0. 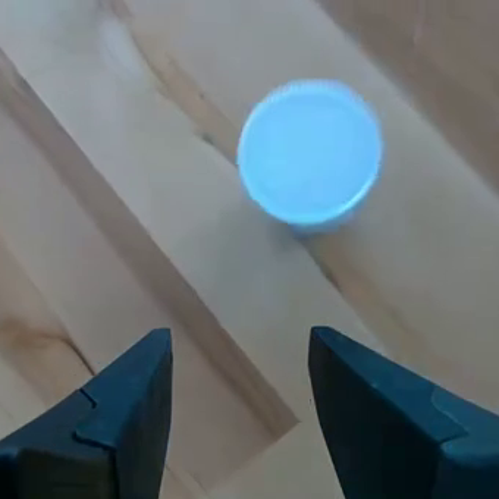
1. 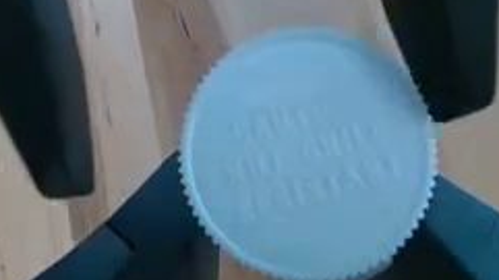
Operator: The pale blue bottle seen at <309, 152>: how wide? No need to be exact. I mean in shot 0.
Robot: 27 mm
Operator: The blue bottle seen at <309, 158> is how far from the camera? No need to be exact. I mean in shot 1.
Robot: 70 mm
